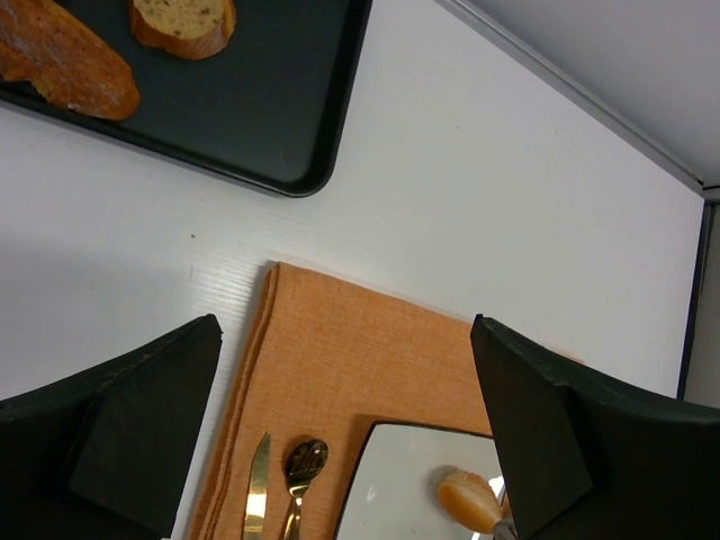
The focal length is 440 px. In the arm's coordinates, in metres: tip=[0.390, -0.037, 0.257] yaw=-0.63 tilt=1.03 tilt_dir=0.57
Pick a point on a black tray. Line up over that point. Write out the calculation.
Black tray: pixel (269, 114)
Spot straight below the gripper: (202, 309)
Gap right in the picture ≈ 0.054 m
Gap up in the picture ≈ 0.172 m
Picture right, in the arm's axes = (cos(yaw), sin(yaw)) = (cos(-0.63), sin(-0.63)) = (0.808, -0.589)
Picture up, in the arm's axes = (-sin(yaw), cos(yaw)) = (0.589, 0.808)
Move = gap right × picture right + gap up × picture up = 0.054 × (0.808, -0.589) + 0.172 × (0.589, 0.808) = (0.145, 0.107) m
Target = tip + move = (0.390, -0.037) + (0.145, 0.107) = (0.535, 0.070) m
Distance to move = √(0.145² + 0.107²) = 0.180 m
Lined up already (within 0.02 m)? 0.180 ≥ 0.02, so no
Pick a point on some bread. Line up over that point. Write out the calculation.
Bread: pixel (470, 498)
Spot straight below the gripper: (202, 309)
Gap right in the picture ≈ 0.250 m
Gap up in the picture ≈ -0.197 m
Picture right, in the arm's axes = (cos(yaw), sin(yaw)) = (cos(-0.63), sin(-0.63)) = (0.808, -0.589)
Picture up, in the arm's axes = (-sin(yaw), cos(yaw)) = (0.589, 0.808)
Move = gap right × picture right + gap up × picture up = 0.250 × (0.808, -0.589) + (-0.197) × (0.589, 0.808) = (0.086, -0.306) m
Target = tip + move = (0.390, -0.037) + (0.086, -0.306) = (0.476, -0.343) m
Distance to move = √(0.086² + (-0.306)²) = 0.318 m
Lined up already (within 0.02 m)? 0.318 ≥ 0.02, so no
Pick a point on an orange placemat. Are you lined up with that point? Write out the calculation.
Orange placemat: pixel (338, 360)
Spot straight below the gripper: (202, 309)
Gap right in the picture ≈ 0.119 m
Gap up in the picture ≈ -0.051 m
Picture right, in the arm's axes = (cos(yaw), sin(yaw)) = (cos(-0.63), sin(-0.63)) = (0.808, -0.589)
Picture up, in the arm's axes = (-sin(yaw), cos(yaw)) = (0.589, 0.808)
Move = gap right × picture right + gap up × picture up = 0.119 × (0.808, -0.589) + (-0.051) × (0.589, 0.808) = (0.066, -0.111) m
Target = tip + move = (0.390, -0.037) + (0.066, -0.111) = (0.456, -0.148) m
Distance to move = √(0.066² + (-0.111)²) = 0.129 m
Lined up (within 0.02 m)? 0.129 ≥ 0.02, so no
